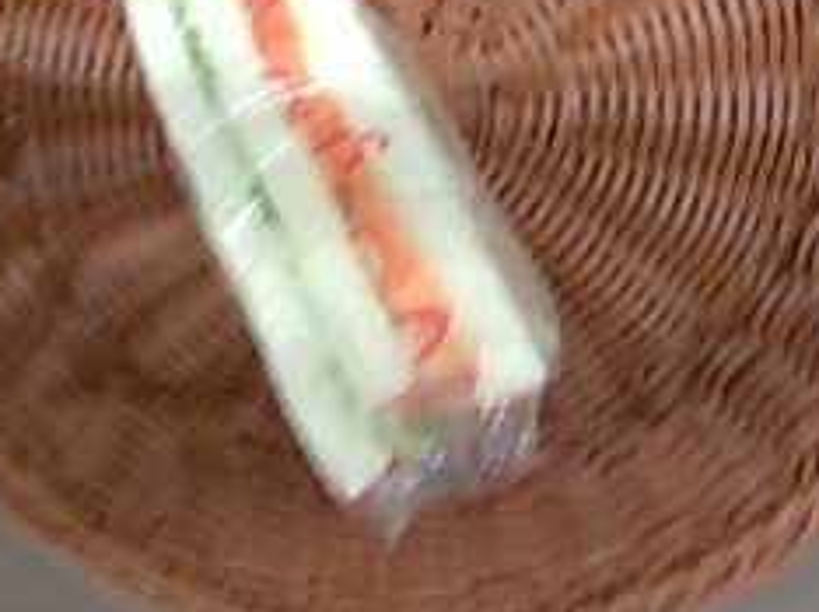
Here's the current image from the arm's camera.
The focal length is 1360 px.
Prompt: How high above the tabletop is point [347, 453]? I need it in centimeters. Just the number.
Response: 12.6

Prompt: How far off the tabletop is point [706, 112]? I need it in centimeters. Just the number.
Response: 1.5

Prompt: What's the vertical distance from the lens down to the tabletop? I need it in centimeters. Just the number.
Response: 36.6

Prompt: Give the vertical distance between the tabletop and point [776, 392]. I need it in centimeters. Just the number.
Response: 3.2

